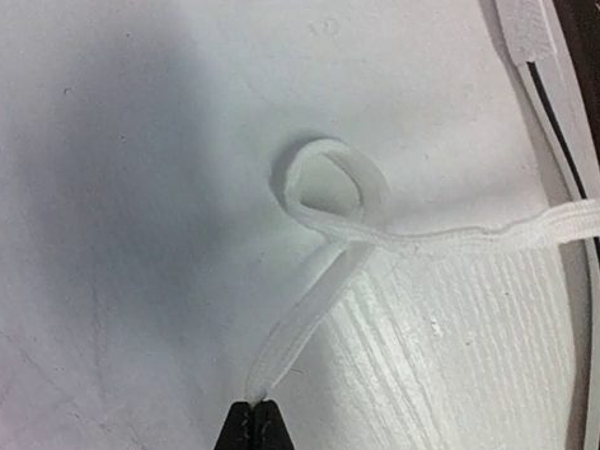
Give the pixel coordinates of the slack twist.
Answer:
[327,184]

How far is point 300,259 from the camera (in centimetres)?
11.6

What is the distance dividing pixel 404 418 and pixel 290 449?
0.057 meters

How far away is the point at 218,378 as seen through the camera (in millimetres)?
114

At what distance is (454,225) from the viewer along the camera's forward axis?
0.119m

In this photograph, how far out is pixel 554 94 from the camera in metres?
0.106

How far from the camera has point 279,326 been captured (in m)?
0.115

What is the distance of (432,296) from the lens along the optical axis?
11.9 centimetres

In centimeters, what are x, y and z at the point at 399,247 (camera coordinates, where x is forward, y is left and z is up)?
(11.8, -2.8, -0.6)

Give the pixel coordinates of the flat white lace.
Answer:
(460, 237)

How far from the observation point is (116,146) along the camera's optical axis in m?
0.111

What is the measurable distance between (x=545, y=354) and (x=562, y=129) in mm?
71

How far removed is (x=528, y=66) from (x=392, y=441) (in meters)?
0.119

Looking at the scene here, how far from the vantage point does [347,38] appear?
11.6 cm

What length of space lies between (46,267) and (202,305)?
0.048 meters

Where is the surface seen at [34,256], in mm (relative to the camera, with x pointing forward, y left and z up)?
(109, 76, -10)
